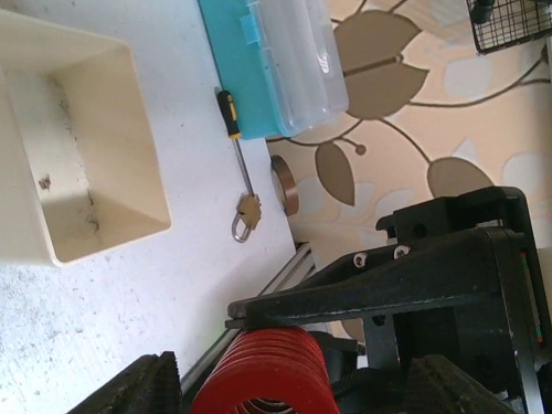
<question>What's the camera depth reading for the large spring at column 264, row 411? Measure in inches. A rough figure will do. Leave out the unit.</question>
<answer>4</answer>
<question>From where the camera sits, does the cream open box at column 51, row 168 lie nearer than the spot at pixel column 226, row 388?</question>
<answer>No</answer>
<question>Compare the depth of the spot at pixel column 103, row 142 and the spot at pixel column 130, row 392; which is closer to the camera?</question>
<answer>spot at pixel column 130, row 392</answer>
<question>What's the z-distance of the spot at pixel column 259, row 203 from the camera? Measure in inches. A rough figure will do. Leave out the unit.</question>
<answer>24</answer>
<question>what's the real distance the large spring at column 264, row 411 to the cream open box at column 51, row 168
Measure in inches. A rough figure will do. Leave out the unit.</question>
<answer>12</answer>
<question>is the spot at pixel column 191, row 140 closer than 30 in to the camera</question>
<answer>Yes</answer>
